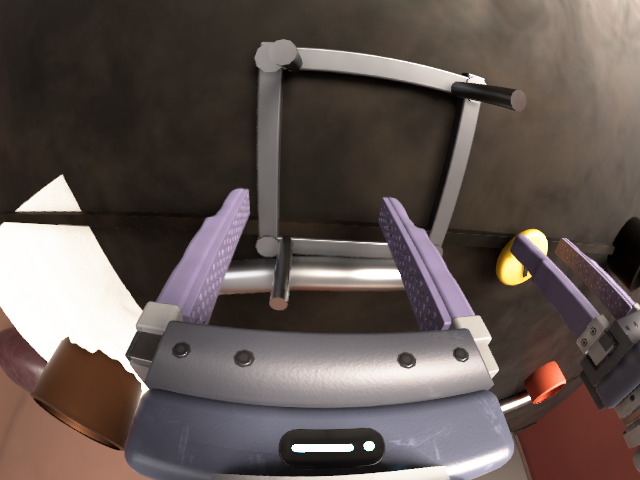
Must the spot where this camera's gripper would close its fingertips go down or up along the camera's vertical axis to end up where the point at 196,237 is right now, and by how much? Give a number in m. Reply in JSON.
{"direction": "down", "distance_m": 0.021}

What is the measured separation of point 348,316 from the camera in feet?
0.835

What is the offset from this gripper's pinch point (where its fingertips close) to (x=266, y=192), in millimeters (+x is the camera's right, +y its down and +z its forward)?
(-32, -9, 7)

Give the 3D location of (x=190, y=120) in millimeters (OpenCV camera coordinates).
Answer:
(-84, -78, 154)

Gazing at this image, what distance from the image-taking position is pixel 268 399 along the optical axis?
0.155ft

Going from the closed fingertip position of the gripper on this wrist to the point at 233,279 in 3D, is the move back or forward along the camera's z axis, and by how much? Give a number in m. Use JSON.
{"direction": "forward", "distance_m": 0.027}

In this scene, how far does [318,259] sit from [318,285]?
19 mm

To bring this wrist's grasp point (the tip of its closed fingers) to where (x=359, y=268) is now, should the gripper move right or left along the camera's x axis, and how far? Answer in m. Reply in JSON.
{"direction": "right", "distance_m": 0.031}

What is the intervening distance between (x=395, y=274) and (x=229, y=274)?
4.83 inches

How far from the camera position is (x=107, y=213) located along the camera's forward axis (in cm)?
18.1

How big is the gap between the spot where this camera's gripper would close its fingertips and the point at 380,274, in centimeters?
7.2

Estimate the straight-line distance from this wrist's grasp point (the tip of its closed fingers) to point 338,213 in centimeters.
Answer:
3.2

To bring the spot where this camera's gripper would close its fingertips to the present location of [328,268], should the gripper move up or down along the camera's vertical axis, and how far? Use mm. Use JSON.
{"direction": "down", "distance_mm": 42}

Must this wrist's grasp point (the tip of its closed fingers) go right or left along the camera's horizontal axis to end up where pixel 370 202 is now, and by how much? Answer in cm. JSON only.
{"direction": "right", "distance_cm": 3.9}

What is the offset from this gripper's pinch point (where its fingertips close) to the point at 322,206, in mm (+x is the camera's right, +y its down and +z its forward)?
(5, -2, 24)

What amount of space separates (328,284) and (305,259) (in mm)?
24

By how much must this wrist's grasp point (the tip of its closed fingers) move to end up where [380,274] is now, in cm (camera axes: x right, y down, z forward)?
(4.7, 4.7, 2.9)

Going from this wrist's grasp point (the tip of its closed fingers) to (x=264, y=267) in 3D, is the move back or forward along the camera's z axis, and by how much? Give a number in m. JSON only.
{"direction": "forward", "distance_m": 0.027}

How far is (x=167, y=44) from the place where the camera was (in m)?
0.124

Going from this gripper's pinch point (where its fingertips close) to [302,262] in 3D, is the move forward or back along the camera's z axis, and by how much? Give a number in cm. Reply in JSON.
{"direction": "forward", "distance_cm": 2.6}
